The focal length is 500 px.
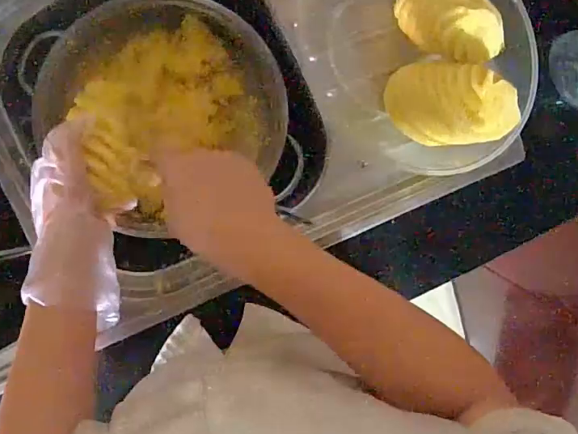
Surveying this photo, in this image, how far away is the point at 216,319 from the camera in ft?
1.571

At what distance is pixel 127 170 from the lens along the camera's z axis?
1.363 ft

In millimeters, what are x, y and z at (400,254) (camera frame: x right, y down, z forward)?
(117, 34, 511)

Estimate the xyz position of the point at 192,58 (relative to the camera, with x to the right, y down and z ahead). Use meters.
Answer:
(-0.100, -0.182, 0.540)

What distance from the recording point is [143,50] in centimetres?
52.1

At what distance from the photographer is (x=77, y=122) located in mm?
394

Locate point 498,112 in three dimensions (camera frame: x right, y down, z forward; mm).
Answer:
(164, -85, 358)

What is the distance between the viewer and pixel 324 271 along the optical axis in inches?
14.49

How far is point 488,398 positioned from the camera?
34.6 cm

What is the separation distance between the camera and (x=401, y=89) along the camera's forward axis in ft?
1.409

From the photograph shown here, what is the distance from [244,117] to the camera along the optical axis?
57.3 cm

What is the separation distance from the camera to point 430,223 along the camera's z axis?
1.681 feet
